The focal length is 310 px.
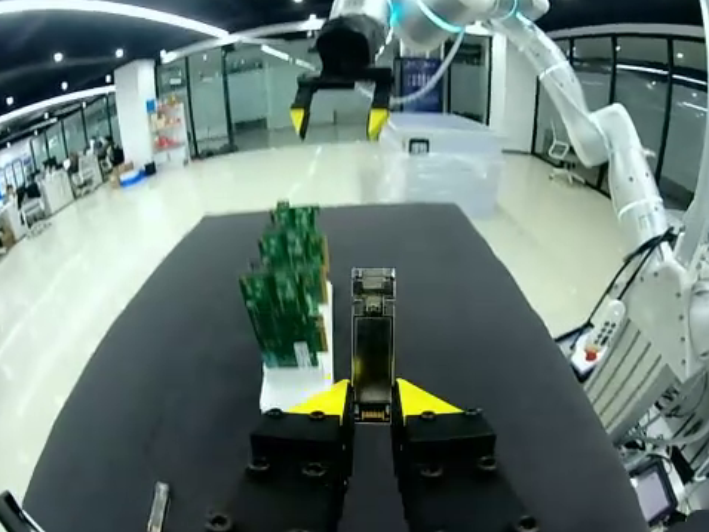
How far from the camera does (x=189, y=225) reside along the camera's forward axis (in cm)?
277.7

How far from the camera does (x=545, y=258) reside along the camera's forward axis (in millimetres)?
2120

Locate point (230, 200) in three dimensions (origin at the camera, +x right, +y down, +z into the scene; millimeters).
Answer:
(-1395, -723, 3258)

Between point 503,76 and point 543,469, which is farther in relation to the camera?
point 503,76

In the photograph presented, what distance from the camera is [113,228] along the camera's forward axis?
2.927 m

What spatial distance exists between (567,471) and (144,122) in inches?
264.19

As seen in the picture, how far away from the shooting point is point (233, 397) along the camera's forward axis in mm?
315

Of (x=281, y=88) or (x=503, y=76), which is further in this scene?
(x=281, y=88)

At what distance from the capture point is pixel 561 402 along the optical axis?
27.1cm

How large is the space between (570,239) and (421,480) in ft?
10.093

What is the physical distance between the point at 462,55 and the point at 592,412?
607.3 centimetres

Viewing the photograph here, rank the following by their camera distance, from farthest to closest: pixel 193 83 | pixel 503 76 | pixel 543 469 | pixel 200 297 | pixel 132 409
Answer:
pixel 193 83 > pixel 503 76 > pixel 200 297 > pixel 132 409 > pixel 543 469

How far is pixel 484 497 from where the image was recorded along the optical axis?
0.051m

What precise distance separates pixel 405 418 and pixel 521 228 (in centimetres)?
294.7

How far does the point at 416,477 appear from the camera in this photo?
0.062 meters

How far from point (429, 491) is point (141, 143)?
21.632 ft

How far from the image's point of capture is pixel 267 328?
0.279m

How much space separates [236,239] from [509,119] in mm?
5641

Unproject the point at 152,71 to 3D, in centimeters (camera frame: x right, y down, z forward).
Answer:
(-414.1, -381.3, 433.5)

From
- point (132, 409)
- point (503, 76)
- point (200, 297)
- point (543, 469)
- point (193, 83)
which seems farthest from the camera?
point (193, 83)

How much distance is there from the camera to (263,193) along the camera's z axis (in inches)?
132.72

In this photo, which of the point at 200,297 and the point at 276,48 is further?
the point at 276,48

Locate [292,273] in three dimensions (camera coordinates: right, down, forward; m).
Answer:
(-0.051, 0.006, 0.256)
